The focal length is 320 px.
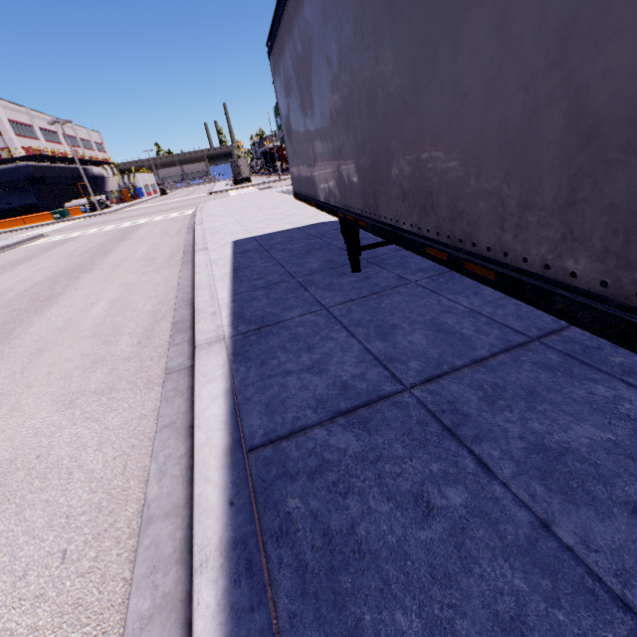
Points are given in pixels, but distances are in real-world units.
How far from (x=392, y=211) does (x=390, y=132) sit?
1.91ft

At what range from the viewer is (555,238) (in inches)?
51.6

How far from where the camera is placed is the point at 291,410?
2.41m

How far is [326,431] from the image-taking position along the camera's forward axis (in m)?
2.17

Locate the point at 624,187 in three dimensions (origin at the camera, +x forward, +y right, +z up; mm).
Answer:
(1034, 994, 425)

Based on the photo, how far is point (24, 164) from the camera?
42.9 metres

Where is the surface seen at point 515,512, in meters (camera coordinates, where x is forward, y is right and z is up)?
(1.53, 0.95, -0.93)

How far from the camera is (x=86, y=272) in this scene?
31.2 ft

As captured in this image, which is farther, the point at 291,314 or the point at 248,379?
the point at 291,314

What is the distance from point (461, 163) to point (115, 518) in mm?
3088

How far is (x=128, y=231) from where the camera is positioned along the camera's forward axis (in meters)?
17.4

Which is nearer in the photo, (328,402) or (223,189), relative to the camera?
(328,402)

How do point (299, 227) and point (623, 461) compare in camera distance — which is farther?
point (299, 227)

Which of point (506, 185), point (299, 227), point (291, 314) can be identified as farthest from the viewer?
point (299, 227)

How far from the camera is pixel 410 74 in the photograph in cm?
199

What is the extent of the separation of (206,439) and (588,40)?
271 cm

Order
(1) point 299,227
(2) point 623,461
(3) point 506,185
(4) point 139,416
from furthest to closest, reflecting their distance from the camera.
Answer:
1. (1) point 299,227
2. (4) point 139,416
3. (2) point 623,461
4. (3) point 506,185

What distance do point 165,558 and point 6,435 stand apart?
2.59m

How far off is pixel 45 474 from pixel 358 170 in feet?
12.7

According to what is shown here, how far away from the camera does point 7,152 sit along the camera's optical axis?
39719 mm

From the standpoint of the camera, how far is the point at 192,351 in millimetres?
3889

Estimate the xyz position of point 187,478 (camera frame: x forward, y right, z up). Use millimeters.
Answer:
(2246, -923, -1127)

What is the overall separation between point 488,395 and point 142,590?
7.70ft
